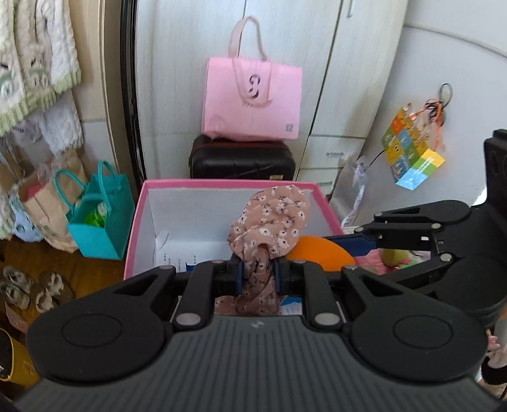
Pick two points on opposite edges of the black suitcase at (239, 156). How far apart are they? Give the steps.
Physical size: about 34.8 cm
Opposite edges: (189, 156), (292, 158)
Apparent size = sqrt((292 - 189)^2 + (158 - 156)^2) = 103 px
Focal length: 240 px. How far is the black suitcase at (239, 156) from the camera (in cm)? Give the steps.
Depth = focal length * physical size / apparent size = 240 * 34.8 / 103 = 81.1 cm
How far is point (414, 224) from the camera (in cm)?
14.4
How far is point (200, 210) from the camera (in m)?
0.28
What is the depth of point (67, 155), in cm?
72.2
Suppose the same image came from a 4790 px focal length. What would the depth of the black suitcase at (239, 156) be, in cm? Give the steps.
Depth = focal length * physical size / apparent size = 4790 * 34.8 / 103 = 1618.4 cm
